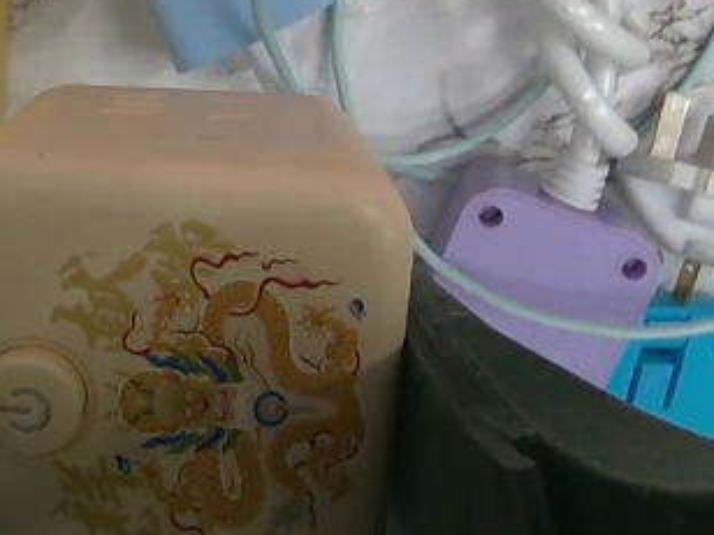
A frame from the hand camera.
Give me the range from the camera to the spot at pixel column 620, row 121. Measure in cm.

21.3cm

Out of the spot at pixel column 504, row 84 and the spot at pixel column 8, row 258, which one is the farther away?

the spot at pixel column 504, row 84

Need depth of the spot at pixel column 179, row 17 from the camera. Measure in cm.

18.9cm

